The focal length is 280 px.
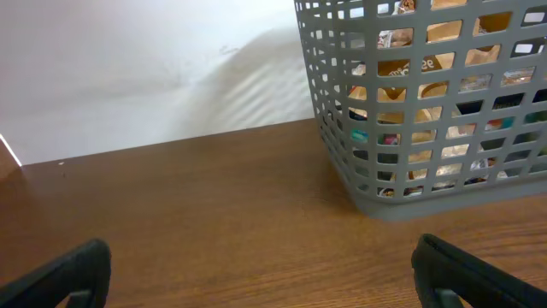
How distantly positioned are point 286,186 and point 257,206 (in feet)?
0.192

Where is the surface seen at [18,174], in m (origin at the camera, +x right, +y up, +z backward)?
(-0.551, -0.041, -0.591)

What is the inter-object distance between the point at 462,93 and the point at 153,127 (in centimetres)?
57.2

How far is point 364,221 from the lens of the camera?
34.0cm

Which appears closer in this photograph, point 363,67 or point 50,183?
point 363,67

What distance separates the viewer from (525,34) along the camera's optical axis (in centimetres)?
20.7

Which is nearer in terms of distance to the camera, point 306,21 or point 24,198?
point 306,21

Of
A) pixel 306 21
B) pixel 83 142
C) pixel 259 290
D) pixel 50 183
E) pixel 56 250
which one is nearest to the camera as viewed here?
pixel 259 290

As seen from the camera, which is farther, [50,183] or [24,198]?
[50,183]

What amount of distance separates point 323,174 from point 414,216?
0.148 metres

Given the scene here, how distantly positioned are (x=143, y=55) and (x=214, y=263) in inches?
17.15

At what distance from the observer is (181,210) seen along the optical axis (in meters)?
0.405

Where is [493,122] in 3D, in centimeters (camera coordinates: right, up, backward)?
(20.6, 3.0, -25.8)

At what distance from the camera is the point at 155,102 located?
587 mm

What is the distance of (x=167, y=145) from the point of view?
61.2cm

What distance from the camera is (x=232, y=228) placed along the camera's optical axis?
0.360 m

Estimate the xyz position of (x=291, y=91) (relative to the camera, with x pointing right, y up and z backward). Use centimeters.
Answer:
(3.8, 13.6, -60.0)

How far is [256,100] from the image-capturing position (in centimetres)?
60.4

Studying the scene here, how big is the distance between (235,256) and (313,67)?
0.815 ft

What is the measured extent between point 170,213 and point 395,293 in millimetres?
305

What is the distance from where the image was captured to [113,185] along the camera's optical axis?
496mm

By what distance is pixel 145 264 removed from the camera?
0.325 metres

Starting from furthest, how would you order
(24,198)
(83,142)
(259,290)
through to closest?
(83,142)
(24,198)
(259,290)
